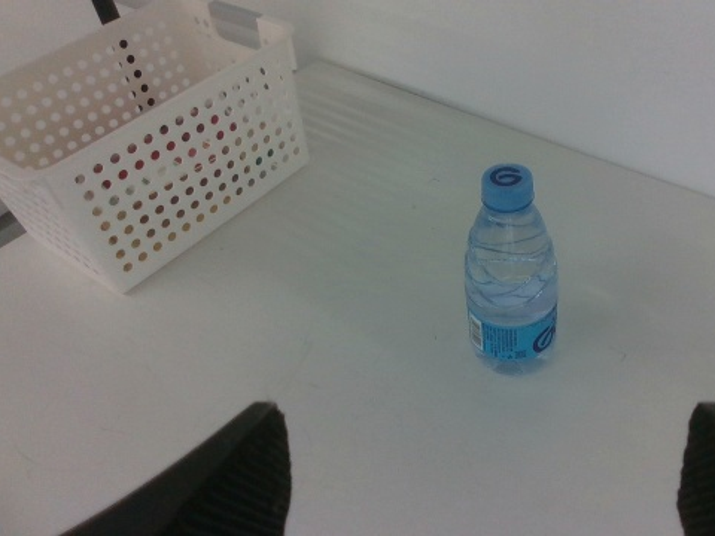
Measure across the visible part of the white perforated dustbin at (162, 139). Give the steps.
Real size ≈ 22.1 cm
Edges: (89, 35), (221, 224)
Apparent size = sqrt((221 - 89)^2 + (224 - 35)^2) = 231 px
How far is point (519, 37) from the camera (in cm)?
66.7
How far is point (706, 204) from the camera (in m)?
0.624
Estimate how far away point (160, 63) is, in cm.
71.2
